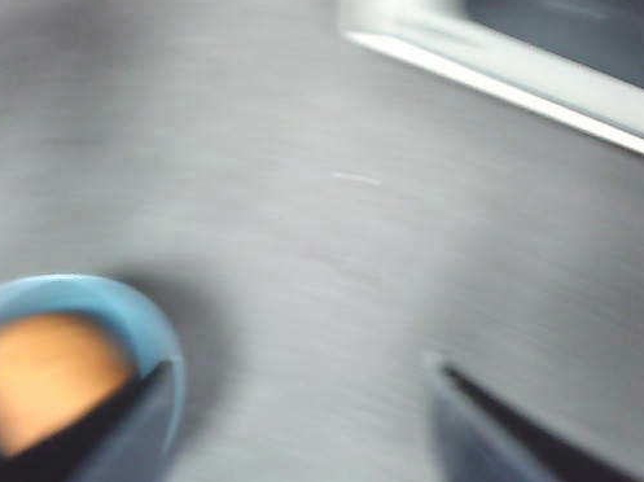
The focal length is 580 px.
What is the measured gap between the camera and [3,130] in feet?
1.24

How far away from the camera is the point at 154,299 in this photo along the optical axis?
341mm

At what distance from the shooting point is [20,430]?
27.3 cm

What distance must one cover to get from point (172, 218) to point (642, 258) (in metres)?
0.28

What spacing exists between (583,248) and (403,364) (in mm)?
126

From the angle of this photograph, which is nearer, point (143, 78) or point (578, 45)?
point (578, 45)

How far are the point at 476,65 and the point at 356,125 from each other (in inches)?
3.09

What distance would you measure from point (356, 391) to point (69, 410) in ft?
0.48

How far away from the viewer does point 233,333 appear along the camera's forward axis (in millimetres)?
334

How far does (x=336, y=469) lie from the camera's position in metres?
0.31

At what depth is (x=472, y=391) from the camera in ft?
0.37

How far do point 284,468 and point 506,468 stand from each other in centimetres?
24.0

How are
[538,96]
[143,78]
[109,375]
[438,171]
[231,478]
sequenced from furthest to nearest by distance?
[143,78] > [438,171] > [538,96] > [231,478] > [109,375]

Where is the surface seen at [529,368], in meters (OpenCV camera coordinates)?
(0.115, 0.071, 0.325)

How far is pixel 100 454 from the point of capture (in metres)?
0.09

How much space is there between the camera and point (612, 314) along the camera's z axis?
0.33m

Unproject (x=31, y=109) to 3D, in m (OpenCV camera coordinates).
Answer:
(-0.189, -0.086, 0.381)

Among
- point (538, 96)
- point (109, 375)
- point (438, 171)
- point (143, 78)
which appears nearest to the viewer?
point (109, 375)

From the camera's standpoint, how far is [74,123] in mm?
377

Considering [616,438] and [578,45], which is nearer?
[578,45]

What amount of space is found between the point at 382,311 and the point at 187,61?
20.9cm

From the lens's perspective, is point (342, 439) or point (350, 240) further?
point (350, 240)

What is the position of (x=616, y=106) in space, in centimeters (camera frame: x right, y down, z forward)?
(15.5, -7.1, 31.5)
